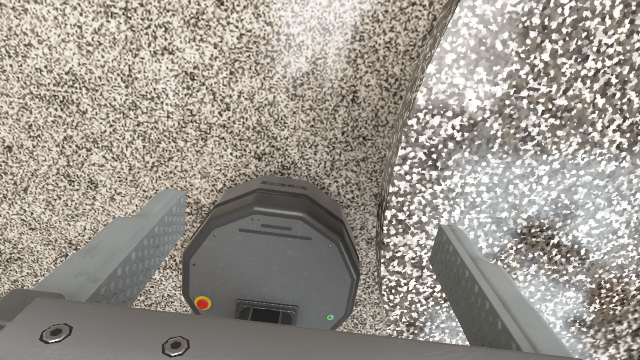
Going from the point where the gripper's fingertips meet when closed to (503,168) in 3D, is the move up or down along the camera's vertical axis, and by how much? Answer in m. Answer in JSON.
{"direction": "up", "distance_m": 0.033}

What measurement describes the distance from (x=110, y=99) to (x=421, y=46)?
3.097 ft

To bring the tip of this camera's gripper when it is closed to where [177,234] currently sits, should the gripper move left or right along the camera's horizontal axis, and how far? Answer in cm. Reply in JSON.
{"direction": "left", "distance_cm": 5.6}

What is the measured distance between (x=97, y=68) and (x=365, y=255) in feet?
3.417

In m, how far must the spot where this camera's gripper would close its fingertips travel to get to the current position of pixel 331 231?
0.829

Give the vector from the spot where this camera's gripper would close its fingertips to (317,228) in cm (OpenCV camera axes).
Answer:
(-0.3, 10.9, 81.1)

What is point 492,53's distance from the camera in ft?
1.151

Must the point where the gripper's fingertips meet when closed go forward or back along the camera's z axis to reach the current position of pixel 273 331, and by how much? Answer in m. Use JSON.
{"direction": "back", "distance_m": 0.091}

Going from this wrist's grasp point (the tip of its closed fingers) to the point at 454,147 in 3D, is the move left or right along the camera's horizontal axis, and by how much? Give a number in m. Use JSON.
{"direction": "right", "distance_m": 0.146}

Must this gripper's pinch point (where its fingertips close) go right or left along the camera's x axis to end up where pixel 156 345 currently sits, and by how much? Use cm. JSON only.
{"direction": "left", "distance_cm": 2.5}

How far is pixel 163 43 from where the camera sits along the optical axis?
1.053 metres

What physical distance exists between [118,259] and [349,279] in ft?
3.178

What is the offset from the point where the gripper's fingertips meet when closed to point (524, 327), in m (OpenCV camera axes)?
(0.061, 0.020, -0.061)

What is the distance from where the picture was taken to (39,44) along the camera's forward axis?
1.056 metres

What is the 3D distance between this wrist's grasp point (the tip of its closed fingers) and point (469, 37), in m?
0.282

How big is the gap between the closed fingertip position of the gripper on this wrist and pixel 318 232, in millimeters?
824

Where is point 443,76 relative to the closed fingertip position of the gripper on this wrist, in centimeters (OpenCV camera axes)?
(12.5, -12.3, 19.6)

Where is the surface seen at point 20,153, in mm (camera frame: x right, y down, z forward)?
(-965, -85, 1173)

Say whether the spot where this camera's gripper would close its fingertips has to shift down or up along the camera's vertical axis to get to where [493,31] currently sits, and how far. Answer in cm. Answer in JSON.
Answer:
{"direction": "up", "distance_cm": 16.1}

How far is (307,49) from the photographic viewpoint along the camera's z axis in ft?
3.467
